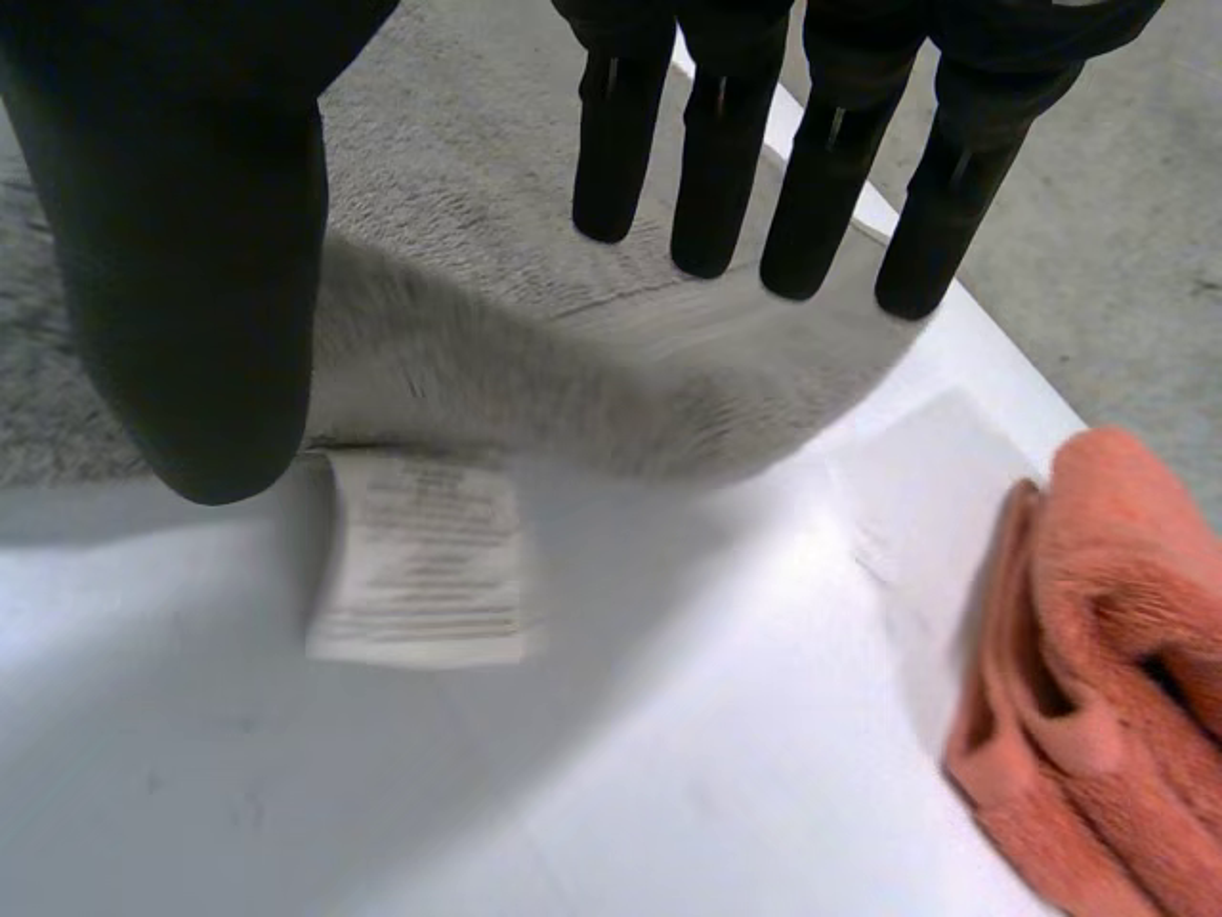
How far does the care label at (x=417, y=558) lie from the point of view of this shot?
Approximately 0.156 m
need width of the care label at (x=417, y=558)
Approximately 0.042 m
